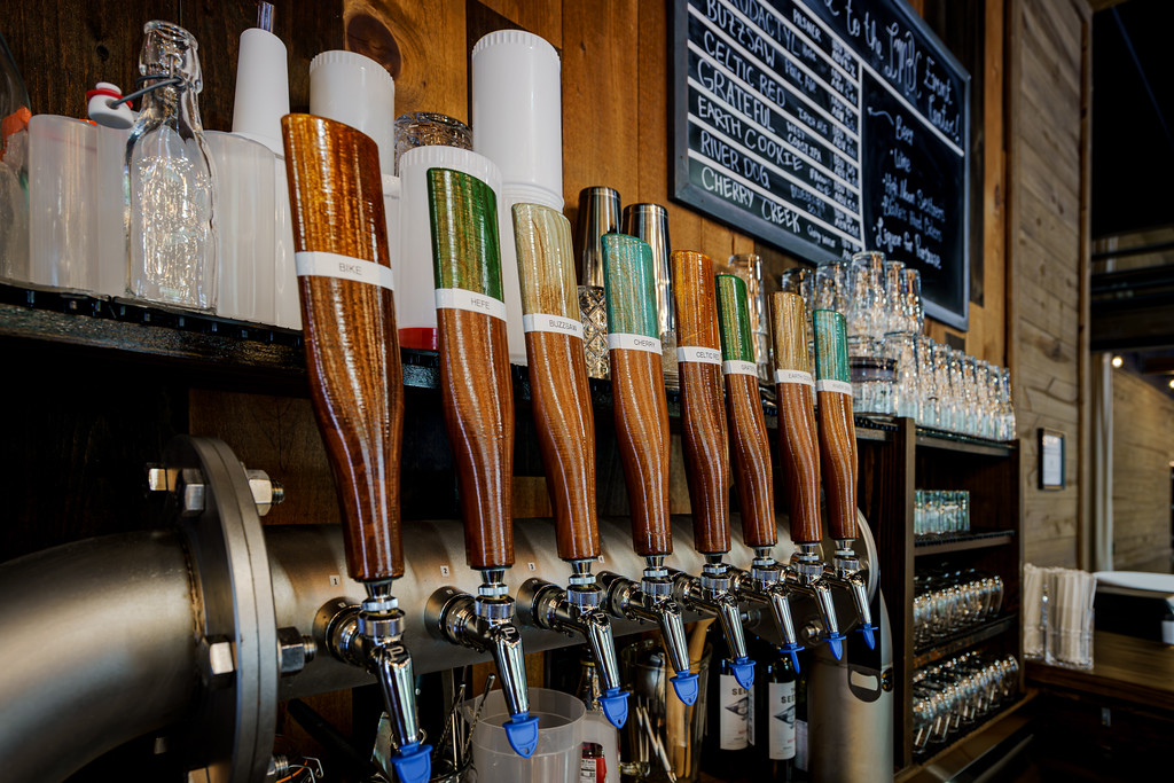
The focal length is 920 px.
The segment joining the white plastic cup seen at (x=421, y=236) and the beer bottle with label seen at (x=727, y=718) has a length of 27.4 inches.
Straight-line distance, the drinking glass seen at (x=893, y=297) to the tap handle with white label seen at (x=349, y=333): 46.3 inches.
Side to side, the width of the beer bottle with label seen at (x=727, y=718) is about 2.2 inches.
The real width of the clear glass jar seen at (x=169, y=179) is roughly 2.2 inches.
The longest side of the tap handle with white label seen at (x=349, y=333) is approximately 10.6 inches.
